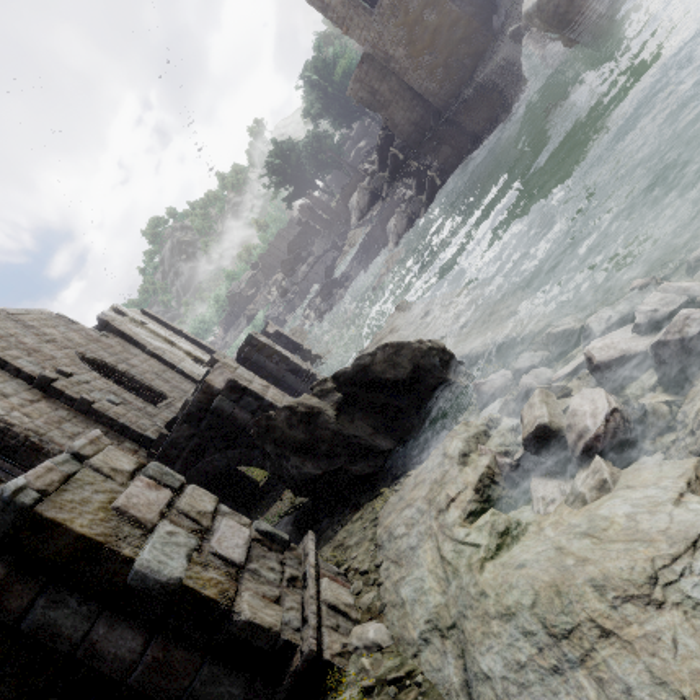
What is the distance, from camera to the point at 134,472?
6.09 metres

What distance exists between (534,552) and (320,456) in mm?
5231

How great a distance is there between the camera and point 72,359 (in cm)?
1718

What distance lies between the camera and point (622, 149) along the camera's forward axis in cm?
1255

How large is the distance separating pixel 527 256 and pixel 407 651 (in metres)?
10.1

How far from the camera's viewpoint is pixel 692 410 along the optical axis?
441cm

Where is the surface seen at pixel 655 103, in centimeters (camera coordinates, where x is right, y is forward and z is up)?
(738, 1279, 589)

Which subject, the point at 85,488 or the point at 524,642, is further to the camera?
the point at 85,488

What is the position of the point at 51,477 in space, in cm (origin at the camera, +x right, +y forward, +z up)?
(-283, 503, -123)

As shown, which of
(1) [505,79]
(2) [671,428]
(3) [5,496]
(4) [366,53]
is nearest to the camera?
(3) [5,496]

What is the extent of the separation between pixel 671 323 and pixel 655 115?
31.9ft

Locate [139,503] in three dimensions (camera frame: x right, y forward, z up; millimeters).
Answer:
(-2192, 5458, -1623)

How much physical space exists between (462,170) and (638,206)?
21.7m

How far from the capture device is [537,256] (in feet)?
39.7

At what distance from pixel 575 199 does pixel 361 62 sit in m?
31.2

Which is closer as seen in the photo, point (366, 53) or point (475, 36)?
point (475, 36)

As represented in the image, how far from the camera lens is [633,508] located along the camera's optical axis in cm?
381

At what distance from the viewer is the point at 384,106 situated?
40.9m

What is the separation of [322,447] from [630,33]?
17212mm

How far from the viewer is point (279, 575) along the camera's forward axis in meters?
5.87

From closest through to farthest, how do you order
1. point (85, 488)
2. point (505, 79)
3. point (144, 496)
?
point (85, 488)
point (144, 496)
point (505, 79)

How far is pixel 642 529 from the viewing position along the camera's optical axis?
137 inches

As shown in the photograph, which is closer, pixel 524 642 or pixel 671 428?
pixel 524 642
